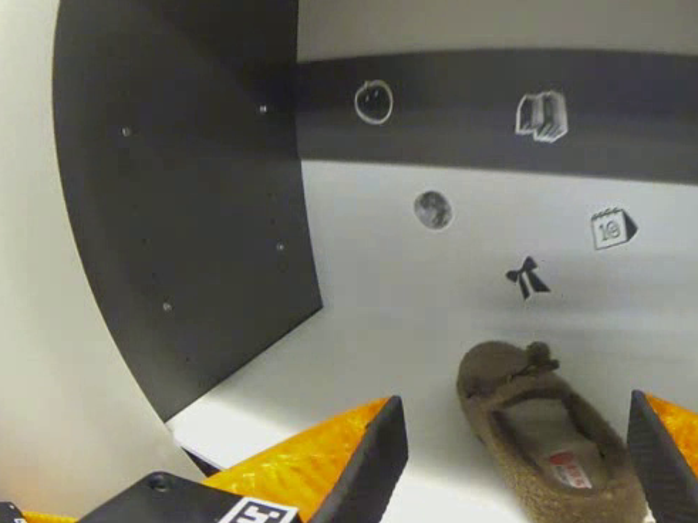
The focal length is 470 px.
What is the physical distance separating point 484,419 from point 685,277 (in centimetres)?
23.3

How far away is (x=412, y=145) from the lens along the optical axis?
1.371 ft

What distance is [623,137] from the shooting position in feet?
0.991

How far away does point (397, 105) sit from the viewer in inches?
16.18

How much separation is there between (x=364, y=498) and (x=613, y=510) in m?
0.161

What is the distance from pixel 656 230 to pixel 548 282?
0.118m

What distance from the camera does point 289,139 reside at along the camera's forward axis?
480 millimetres

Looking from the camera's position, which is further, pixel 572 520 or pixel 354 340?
pixel 354 340

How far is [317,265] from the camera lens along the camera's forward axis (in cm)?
55.5

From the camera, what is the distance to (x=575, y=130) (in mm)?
324

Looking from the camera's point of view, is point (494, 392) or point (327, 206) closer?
point (494, 392)

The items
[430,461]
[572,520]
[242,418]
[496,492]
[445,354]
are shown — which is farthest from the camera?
[445,354]

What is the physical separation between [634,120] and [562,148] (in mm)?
69

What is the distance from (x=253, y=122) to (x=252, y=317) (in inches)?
8.70

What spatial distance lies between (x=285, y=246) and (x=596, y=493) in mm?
407

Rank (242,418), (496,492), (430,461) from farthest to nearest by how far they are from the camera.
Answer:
(242,418) → (430,461) → (496,492)

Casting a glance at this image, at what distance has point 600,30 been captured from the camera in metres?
0.276

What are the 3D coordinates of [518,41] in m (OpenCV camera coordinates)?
(0.131, -0.212, 0.321)

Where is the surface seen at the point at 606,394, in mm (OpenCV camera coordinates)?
(222, 147, 349)

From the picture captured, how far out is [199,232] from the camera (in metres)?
0.400

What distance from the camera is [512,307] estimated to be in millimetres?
429

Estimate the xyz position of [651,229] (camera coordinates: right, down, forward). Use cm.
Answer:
(25.3, -2.7, 31.8)

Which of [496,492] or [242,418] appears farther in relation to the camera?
[242,418]
